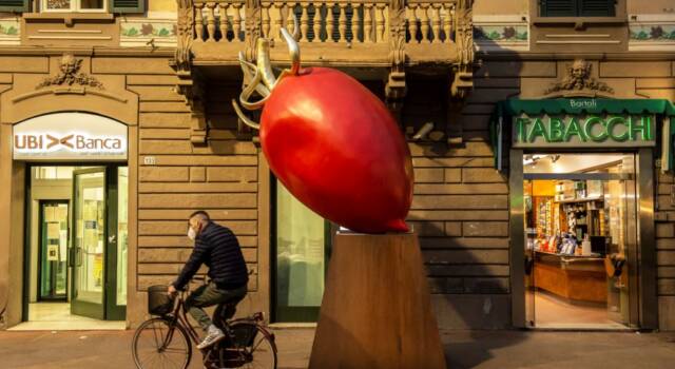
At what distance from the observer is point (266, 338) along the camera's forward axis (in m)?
6.92

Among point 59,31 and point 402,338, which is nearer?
point 402,338

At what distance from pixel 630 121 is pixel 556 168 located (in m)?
1.33

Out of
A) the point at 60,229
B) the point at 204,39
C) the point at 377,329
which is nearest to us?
the point at 377,329

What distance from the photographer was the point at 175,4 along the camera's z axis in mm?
10992

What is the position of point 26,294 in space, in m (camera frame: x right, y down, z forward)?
(-5.10, 1.81, 11.21)

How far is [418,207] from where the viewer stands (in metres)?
10.9

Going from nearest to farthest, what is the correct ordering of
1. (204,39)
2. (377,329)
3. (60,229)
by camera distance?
(377,329)
(204,39)
(60,229)

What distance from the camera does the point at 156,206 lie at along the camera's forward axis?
10.8m

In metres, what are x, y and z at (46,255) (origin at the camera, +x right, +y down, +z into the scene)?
(-5.81, 1.42, 13.66)

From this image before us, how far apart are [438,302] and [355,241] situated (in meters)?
4.01

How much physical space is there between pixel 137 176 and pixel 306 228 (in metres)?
2.84

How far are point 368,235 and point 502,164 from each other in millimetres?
4423

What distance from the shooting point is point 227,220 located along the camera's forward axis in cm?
1087

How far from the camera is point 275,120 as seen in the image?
702 cm

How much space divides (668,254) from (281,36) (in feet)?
22.8

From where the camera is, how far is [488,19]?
11.0 meters

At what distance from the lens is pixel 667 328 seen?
10.7 meters

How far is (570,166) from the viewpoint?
11.1 m

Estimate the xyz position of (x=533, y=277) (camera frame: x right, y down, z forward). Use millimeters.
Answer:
(3174, 1514, 11078)

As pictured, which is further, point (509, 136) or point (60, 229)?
point (60, 229)

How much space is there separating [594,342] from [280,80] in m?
6.06

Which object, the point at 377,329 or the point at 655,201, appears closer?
the point at 377,329
